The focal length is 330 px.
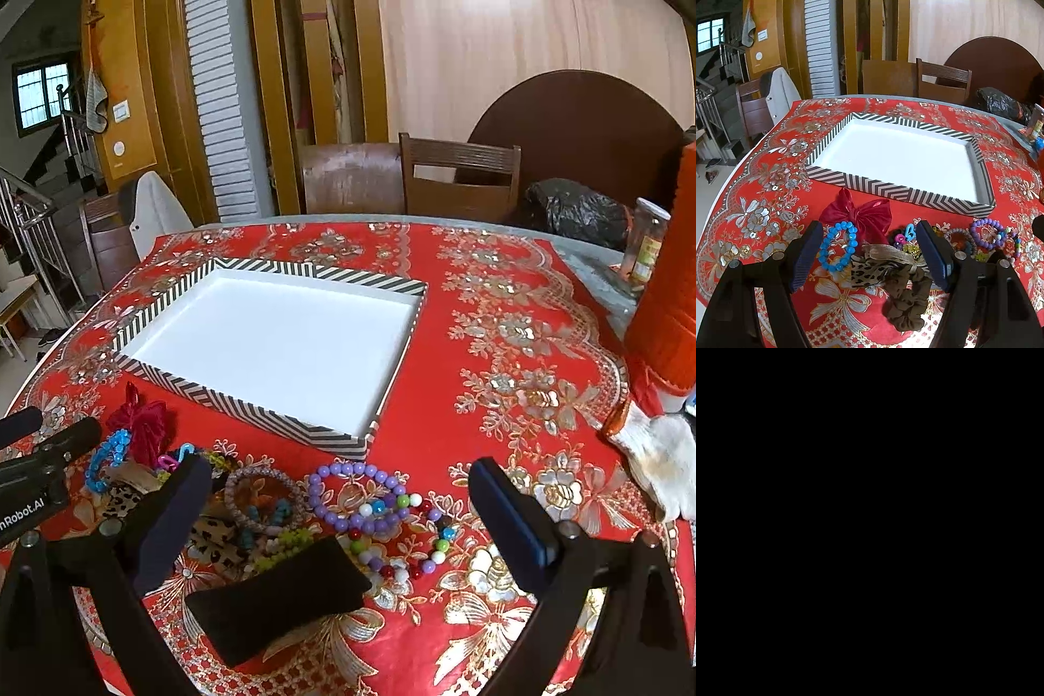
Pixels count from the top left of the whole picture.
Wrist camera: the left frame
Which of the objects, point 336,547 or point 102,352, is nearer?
point 336,547

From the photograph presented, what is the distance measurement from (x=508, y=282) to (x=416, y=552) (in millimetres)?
401

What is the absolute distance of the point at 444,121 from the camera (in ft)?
3.096

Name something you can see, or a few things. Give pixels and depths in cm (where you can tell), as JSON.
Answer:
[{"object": "black cushion", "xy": [277, 599], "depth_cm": 14.5}, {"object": "glass jar", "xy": [644, 247]}, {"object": "red bow", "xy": [143, 421], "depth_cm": 25.3}, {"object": "blue bead bracelet", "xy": [103, 467]}, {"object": "purple bead bracelet", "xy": [352, 496]}, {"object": "white work glove", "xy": [665, 463]}]

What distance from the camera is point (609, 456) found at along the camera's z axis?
21.9 cm

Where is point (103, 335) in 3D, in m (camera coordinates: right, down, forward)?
(-0.381, -0.026, 0.409)

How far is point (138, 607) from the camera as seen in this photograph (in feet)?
0.124

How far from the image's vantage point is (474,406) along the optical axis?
27.9 centimetres

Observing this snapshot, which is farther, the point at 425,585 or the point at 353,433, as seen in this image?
the point at 353,433

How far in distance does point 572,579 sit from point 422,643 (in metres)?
0.160

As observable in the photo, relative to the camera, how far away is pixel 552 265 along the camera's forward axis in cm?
49.3

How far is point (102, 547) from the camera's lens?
0.050 metres

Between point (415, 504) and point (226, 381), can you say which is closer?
point (415, 504)

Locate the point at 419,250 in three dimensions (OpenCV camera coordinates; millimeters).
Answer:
(122, -166, 531)

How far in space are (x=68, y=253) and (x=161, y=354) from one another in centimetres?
231.9

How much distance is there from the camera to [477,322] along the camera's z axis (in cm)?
37.4

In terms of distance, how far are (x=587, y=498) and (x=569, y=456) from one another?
0.143 ft

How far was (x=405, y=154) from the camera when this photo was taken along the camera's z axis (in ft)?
2.832
